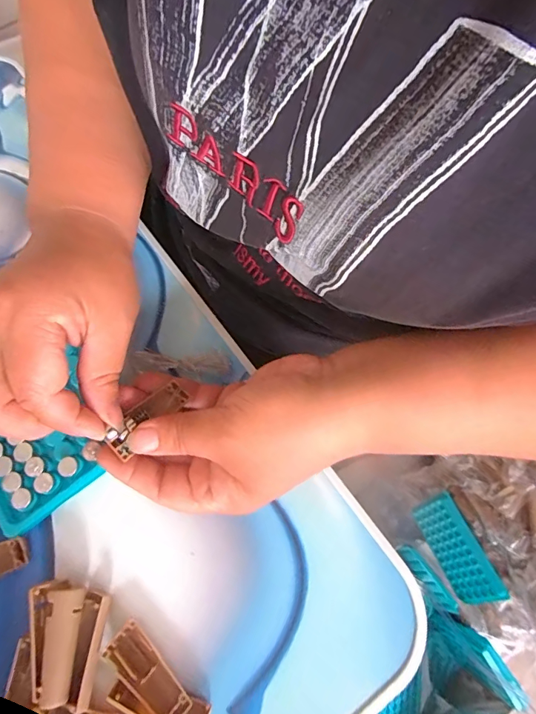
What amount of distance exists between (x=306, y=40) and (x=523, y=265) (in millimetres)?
113

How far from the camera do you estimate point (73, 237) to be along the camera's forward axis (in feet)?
0.653

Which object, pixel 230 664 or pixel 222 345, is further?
pixel 222 345

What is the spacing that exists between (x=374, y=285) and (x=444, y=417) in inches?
2.80

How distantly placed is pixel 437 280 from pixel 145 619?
0.228 metres

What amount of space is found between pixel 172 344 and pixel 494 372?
0.194 metres

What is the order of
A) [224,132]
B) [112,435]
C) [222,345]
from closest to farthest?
[224,132] → [112,435] → [222,345]

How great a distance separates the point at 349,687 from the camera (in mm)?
215

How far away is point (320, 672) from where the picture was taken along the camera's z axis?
0.217 meters

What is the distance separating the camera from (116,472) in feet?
0.720

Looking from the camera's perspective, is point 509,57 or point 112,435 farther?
point 112,435

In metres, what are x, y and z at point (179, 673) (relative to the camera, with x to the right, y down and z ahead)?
(-0.047, 0.167, 0.216)

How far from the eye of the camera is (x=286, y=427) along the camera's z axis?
18.6cm

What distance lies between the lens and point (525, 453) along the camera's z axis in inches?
8.48

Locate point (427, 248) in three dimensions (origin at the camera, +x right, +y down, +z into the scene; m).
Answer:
(0.062, -0.042, 0.163)

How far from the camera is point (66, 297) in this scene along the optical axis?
179 millimetres

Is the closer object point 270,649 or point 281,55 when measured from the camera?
point 281,55

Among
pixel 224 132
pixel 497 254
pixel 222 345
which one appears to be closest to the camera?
pixel 497 254

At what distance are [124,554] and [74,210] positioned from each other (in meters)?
0.192

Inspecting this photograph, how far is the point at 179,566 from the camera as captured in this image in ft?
0.766

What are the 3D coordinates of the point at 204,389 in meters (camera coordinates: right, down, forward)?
(-0.039, 0.019, 0.247)

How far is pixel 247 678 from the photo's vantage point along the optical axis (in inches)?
8.54

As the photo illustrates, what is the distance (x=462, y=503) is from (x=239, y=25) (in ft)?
1.888
